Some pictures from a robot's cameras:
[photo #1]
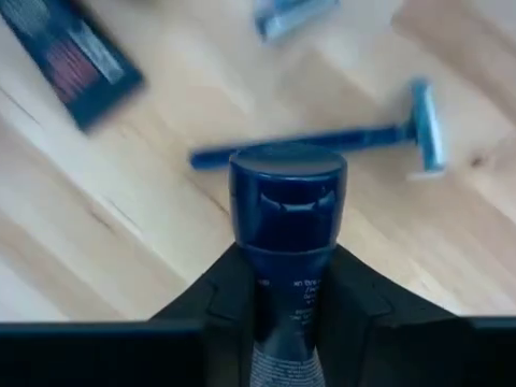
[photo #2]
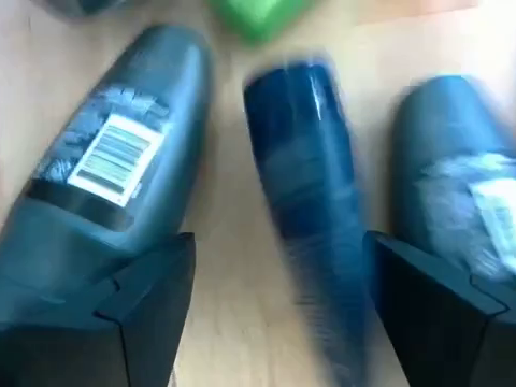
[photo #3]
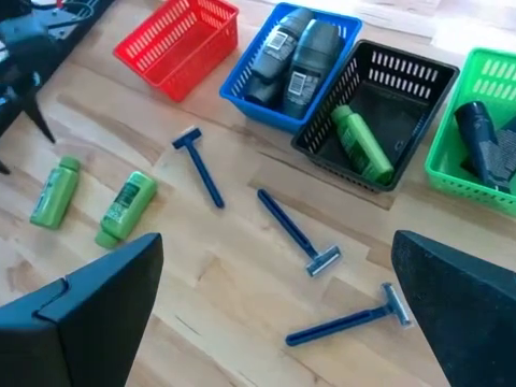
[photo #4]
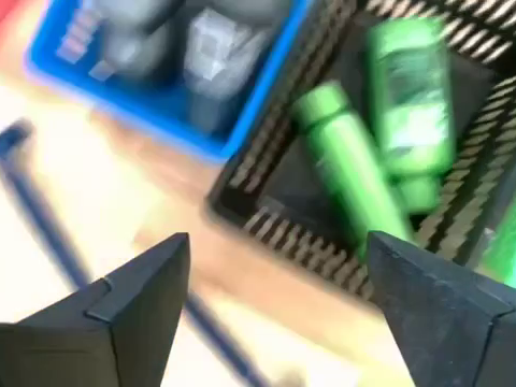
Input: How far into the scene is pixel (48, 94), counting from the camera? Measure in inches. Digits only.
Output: 8.9
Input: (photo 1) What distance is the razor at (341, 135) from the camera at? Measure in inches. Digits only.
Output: 6.5
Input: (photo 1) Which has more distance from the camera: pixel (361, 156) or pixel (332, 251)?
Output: pixel (361, 156)
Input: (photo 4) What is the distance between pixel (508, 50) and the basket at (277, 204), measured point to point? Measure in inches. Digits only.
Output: 5.6
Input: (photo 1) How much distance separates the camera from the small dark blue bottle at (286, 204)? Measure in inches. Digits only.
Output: 3.0
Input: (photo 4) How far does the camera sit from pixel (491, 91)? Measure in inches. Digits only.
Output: 7.6
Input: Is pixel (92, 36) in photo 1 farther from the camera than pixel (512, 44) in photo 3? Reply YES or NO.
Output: NO
